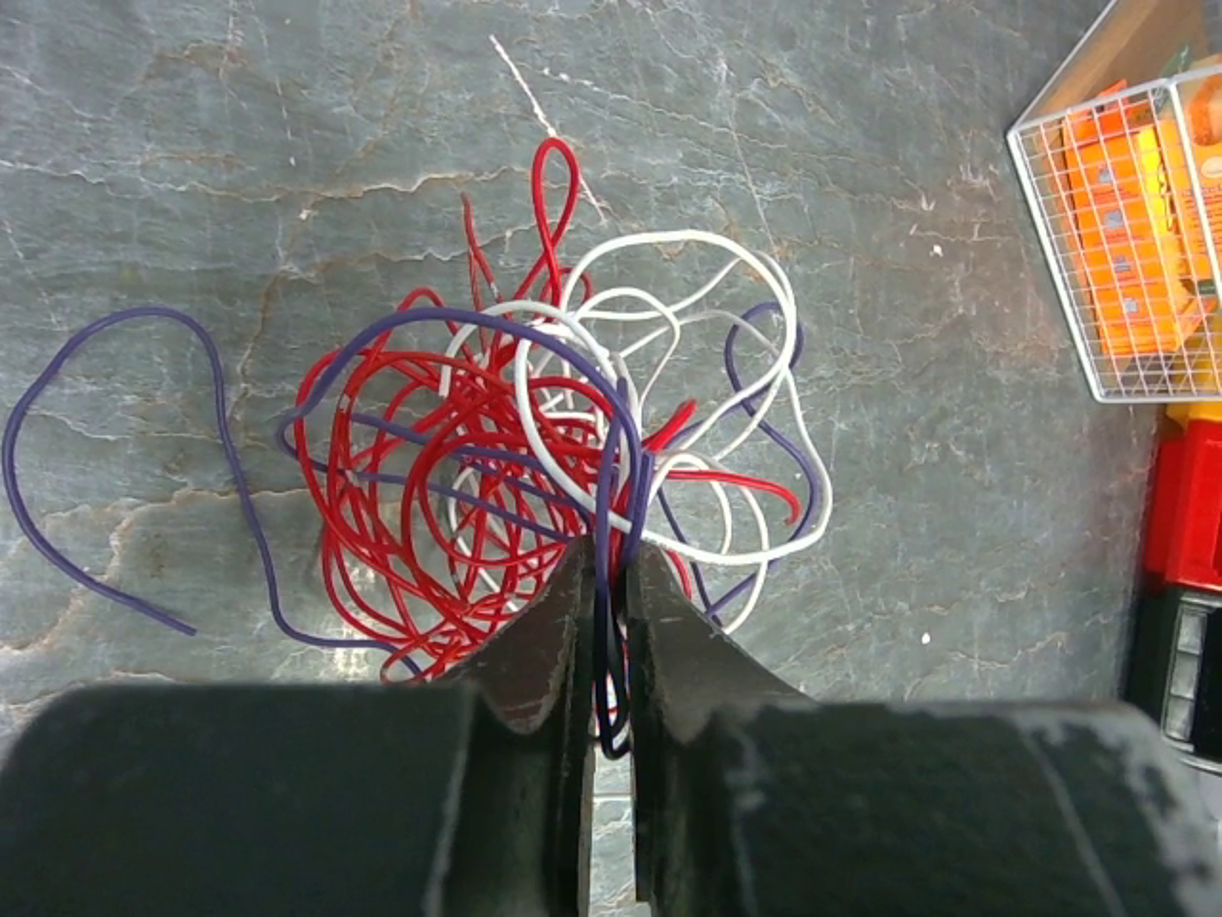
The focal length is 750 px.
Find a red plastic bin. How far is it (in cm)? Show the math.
Position in the image: (1186, 511)
Edge pixels: (1183, 432), (1183, 585)
Apparent size = 585 - 432 = 153 px
Physical size ≈ 11.4 cm
Depth = focal length * physical size / apparent size = 750 * 11.4 / 153 = 55.9 cm
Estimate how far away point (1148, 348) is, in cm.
45.8
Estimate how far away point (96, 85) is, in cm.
17.8
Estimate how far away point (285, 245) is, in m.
0.203
